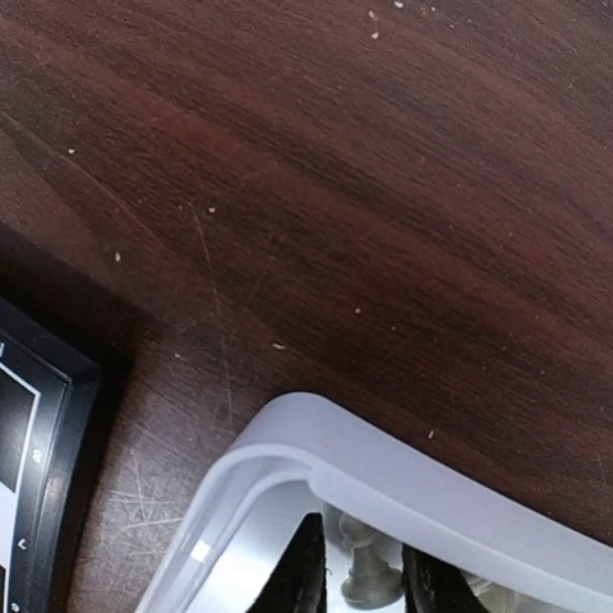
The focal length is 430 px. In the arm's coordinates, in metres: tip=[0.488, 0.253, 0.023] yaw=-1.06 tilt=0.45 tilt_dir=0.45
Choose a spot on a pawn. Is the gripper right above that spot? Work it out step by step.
Pawn: pixel (372, 586)
Spot straight below the gripper: (364, 535)
Offset right in the picture ≈ 0.001 m
Offset up in the picture ≈ -0.010 m
Picture right, in the arm's axes = (cos(yaw), sin(yaw)) = (cos(-1.06), sin(-1.06)) = (0.489, -0.872)
Picture up, in the arm's axes = (-sin(yaw), cos(yaw)) = (0.872, 0.489)
Move = offset right · picture right + offset up · picture up = 0.001 · (0.489, -0.872) + (-0.010) · (0.872, 0.489) = (-0.008, -0.006) m
New position = tip + move = (0.488, 0.253) + (-0.008, -0.006) = (0.480, 0.247) m
Length of the move = √((-0.008)² + (-0.006)²) = 0.010 m
Lined up (within 0.02 m)? 0.010 < 0.02, so yes
